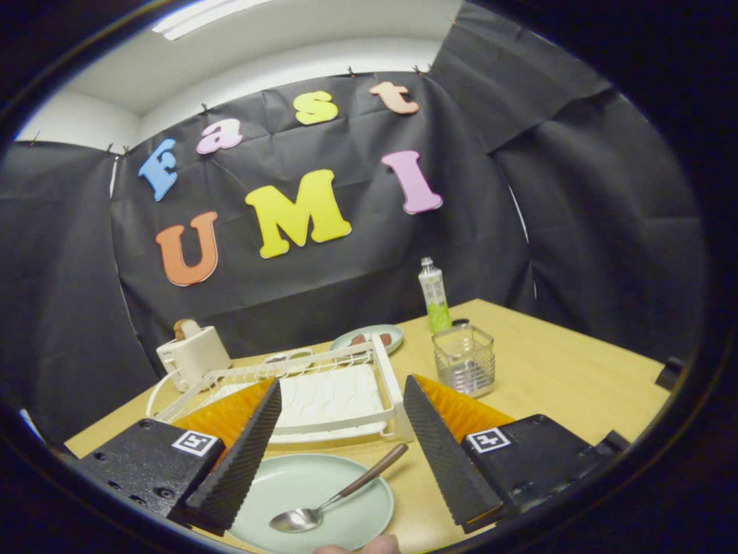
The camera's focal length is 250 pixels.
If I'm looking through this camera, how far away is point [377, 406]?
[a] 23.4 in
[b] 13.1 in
[b]
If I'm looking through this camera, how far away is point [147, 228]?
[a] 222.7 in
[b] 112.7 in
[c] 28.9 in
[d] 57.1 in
[c]
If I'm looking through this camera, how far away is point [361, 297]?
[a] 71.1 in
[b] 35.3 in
[b]
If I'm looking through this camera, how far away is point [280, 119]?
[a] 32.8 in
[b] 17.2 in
[a]
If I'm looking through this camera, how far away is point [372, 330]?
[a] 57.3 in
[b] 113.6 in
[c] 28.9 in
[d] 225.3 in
[c]
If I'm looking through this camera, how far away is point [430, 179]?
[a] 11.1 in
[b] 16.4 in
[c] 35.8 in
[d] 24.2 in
[c]
